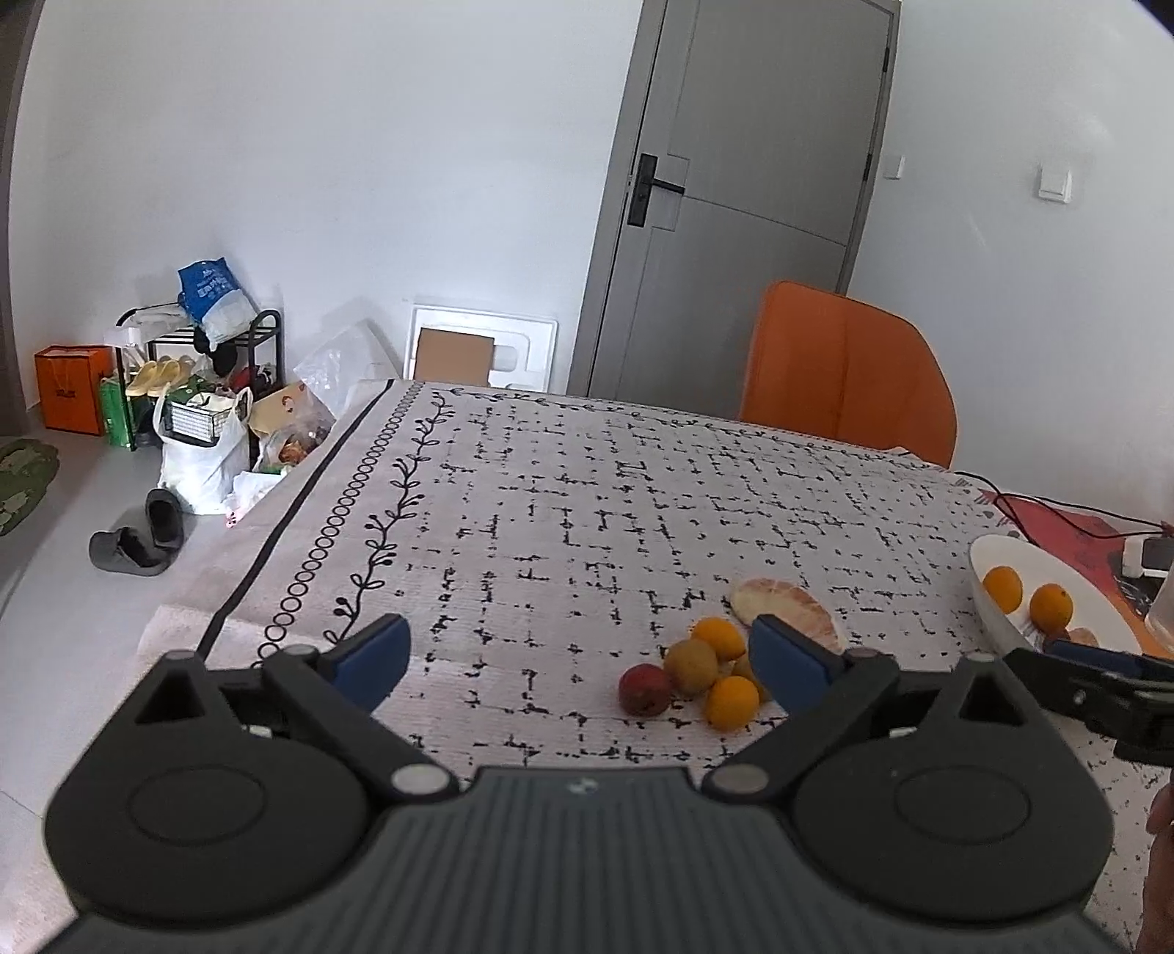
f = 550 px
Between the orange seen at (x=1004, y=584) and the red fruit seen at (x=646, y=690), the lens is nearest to the red fruit.
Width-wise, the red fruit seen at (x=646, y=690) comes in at 2.3 centimeters.
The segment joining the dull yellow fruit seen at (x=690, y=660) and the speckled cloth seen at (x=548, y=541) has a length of 12.3 centimeters.
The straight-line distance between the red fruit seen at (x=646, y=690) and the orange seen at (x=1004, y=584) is 30.9 centimeters.
